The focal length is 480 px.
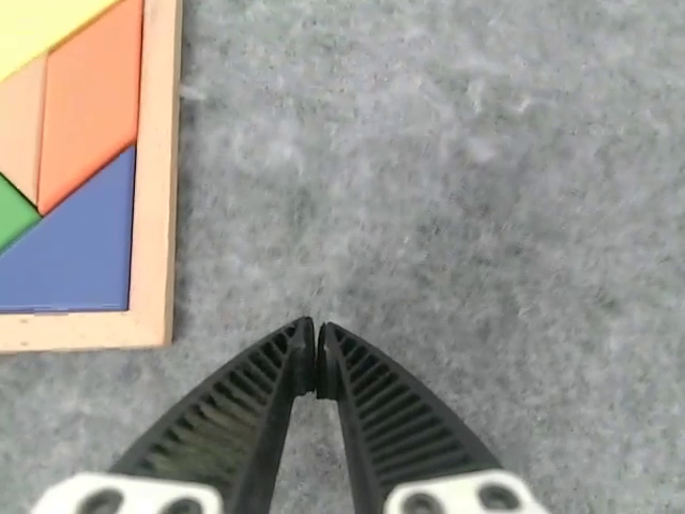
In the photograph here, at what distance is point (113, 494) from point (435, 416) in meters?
0.056

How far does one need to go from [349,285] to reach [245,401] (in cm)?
6.5

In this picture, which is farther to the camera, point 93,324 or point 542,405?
point 542,405

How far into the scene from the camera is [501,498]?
0.246 ft

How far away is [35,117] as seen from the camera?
0.147 m

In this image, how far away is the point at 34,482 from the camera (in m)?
0.131

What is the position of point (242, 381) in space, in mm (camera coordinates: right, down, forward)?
(-20, 27, 102)

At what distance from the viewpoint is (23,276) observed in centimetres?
13.7

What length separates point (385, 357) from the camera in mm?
112

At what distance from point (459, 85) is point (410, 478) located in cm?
13.9

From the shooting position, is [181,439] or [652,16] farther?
[652,16]

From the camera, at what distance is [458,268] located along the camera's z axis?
0.529 feet

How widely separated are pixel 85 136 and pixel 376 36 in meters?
0.103

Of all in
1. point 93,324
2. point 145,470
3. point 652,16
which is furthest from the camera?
point 652,16

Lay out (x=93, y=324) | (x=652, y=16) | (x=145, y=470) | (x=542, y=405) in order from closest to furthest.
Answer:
1. (x=145, y=470)
2. (x=93, y=324)
3. (x=542, y=405)
4. (x=652, y=16)

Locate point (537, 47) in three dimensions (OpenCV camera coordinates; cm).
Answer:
(7.5, -7.6, 18.3)

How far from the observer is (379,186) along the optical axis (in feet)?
0.534

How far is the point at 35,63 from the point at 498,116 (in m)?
0.152

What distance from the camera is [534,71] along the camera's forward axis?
180 millimetres

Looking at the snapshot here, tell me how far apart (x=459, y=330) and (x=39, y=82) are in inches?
5.96

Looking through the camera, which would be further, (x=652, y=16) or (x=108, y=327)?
(x=652, y=16)

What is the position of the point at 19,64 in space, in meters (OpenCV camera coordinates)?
(-0.097, -0.057, 0.149)

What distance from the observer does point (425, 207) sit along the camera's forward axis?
164mm
